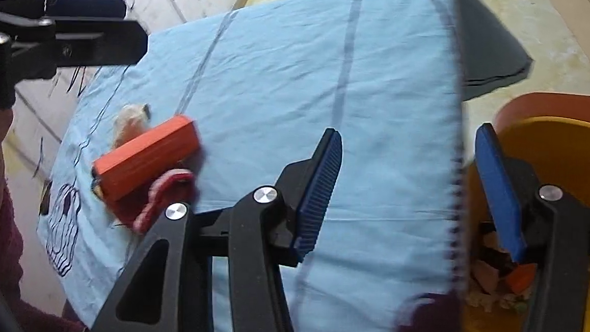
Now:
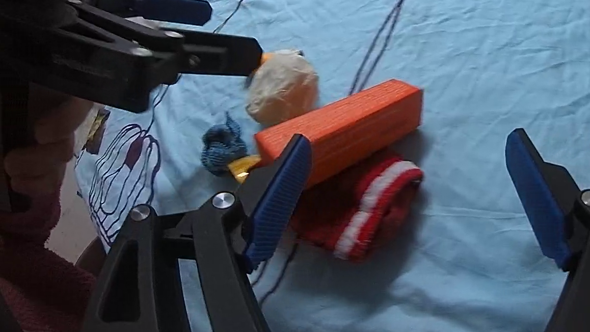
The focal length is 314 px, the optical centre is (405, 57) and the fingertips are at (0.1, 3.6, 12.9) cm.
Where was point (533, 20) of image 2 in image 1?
[293, 40]
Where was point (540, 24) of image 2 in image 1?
[298, 43]
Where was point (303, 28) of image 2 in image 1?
[154, 87]
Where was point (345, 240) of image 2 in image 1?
[137, 222]
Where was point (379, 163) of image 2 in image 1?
[161, 173]
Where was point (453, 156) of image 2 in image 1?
[217, 163]
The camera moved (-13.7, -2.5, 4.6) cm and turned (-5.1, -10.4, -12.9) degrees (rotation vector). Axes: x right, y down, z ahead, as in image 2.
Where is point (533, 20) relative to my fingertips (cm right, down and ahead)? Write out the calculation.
Same point in image 1: (293, 40)
Lens distortion: too large to triangulate
Depth ~ 22.0 cm
Right of the camera ~ 9.6 cm
Down from the camera ~ -2.8 cm
Offset = (right, down, depth) - fingertips = (9.6, -2.8, 22.0) - (0.1, 3.6, 12.9) = (9.5, -6.4, 9.1) cm
Between the fingers? no
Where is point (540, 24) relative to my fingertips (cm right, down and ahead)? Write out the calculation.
Same point in image 1: (298, 43)
Lens distortion: too large to triangulate
Depth ~ 21.6 cm
Right of the camera ~ 10.0 cm
Down from the camera ~ -2.5 cm
Offset = (right, down, depth) - fingertips = (10.0, -2.5, 21.6) - (0.1, 3.6, 12.9) = (9.9, -6.1, 8.7) cm
Between the fingers? no
